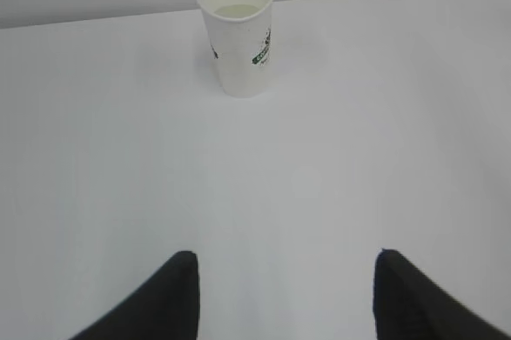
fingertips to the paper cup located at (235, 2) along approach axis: 0.41 metres
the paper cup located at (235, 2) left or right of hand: left
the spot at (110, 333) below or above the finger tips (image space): below
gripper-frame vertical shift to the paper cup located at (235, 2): up 0.08 metres
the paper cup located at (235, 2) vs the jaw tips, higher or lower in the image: higher
